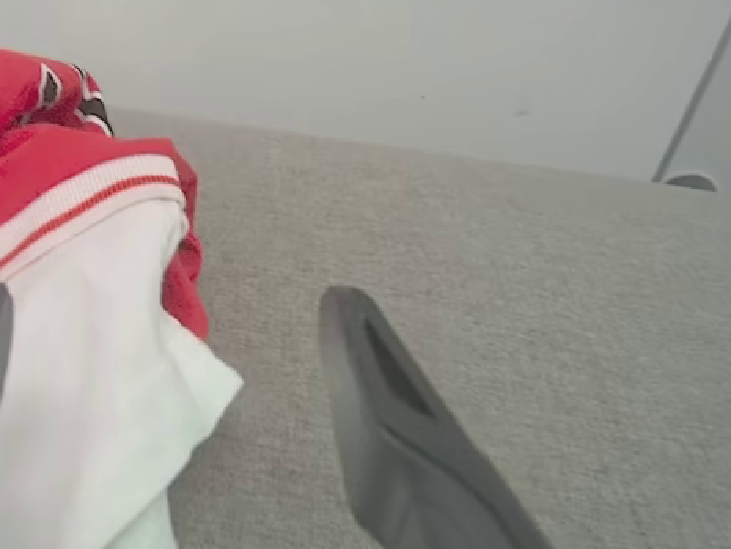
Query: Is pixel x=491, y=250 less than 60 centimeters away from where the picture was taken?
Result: yes
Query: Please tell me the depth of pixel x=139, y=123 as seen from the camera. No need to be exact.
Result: 35 centimeters
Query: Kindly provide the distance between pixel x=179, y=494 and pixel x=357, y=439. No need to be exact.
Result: 11 centimeters
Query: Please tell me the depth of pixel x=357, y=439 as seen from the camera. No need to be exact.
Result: 9 centimeters
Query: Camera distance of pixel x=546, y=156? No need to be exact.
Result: 60 centimeters
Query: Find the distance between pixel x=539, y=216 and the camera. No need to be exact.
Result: 35 centimeters
